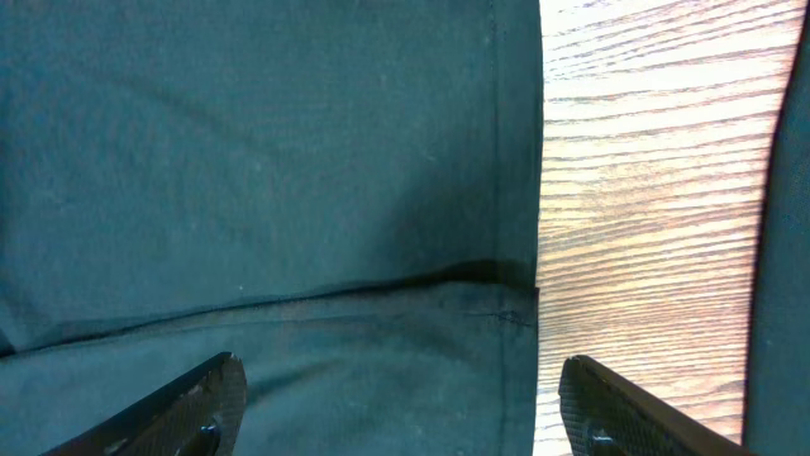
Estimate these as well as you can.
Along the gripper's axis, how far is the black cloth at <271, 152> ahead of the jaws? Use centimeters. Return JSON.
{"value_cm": 14.2}

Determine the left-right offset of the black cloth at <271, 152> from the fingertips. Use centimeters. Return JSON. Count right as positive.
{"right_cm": -7.0}

